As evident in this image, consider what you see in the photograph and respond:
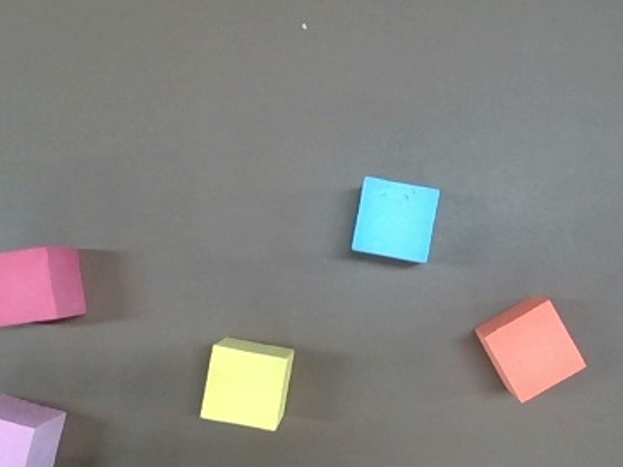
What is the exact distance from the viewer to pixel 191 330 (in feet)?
1.958

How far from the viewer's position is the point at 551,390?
0.569 m

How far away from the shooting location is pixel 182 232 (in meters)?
0.601

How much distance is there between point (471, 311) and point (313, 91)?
0.238m

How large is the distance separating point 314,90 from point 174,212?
0.540ft

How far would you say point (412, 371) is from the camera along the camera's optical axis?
22.81 inches

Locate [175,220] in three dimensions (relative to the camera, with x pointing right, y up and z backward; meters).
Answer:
(-0.120, 0.010, -0.602)

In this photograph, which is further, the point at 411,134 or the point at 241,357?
the point at 411,134

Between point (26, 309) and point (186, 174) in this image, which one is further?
point (186, 174)

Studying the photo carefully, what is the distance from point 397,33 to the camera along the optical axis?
0.594 meters

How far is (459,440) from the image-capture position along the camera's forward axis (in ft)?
1.879

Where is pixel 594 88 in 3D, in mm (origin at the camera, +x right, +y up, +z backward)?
(248, 126, -578)

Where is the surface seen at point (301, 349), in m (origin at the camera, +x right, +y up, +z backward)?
(-0.009, -0.104, -0.588)

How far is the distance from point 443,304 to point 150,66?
335 millimetres

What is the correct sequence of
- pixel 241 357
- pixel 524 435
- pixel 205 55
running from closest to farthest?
1. pixel 241 357
2. pixel 524 435
3. pixel 205 55

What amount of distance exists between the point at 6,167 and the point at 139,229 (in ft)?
0.437

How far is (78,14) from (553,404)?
0.546 metres

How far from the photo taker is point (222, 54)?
606mm

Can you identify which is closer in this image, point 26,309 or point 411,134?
point 26,309

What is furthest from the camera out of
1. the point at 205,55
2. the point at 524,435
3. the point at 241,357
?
the point at 205,55

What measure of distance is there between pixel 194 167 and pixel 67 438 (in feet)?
0.892

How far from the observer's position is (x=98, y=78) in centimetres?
61.4

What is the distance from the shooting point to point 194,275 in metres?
0.599
